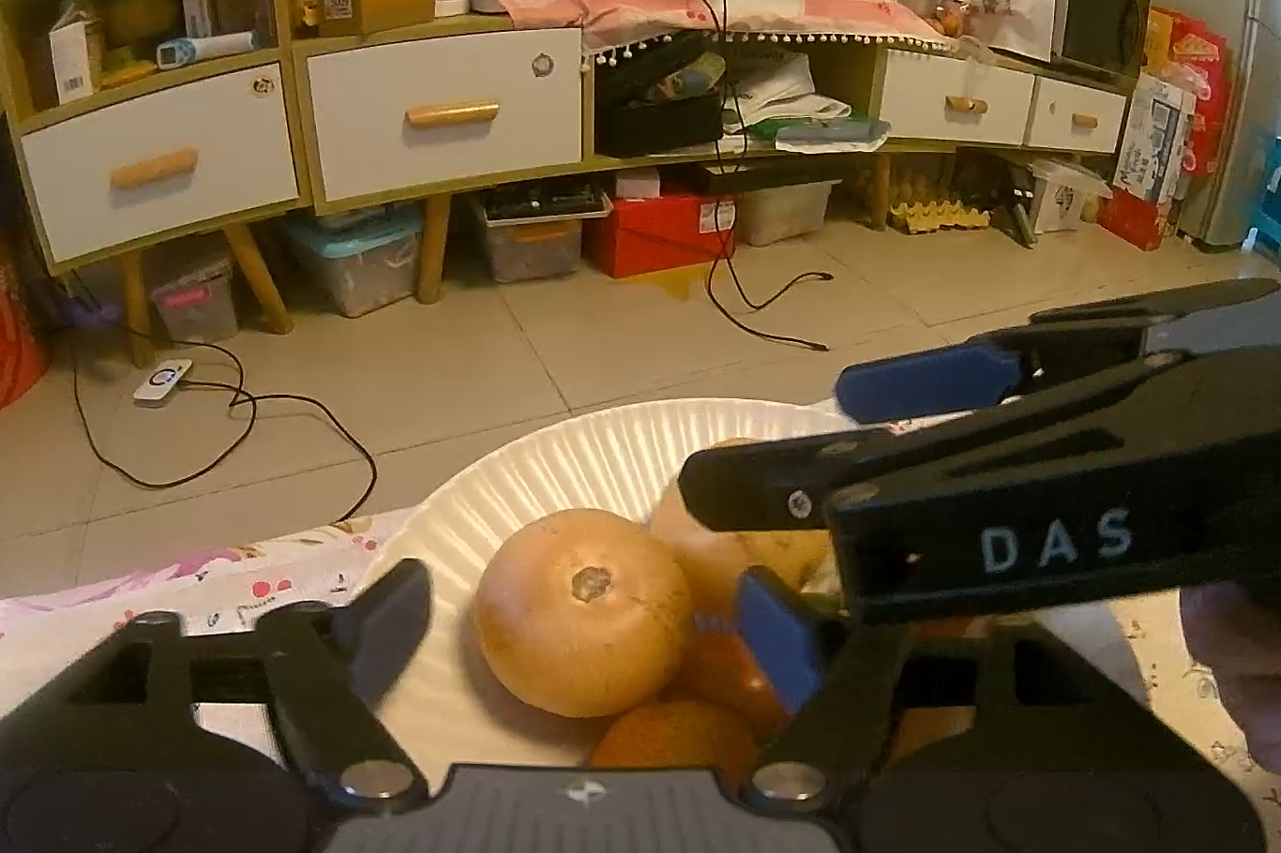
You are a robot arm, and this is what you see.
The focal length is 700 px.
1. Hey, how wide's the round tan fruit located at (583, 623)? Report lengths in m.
0.05
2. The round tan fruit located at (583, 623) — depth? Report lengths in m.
0.15
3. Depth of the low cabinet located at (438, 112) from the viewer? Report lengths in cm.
83
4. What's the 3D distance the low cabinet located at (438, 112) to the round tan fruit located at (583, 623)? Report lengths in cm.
83
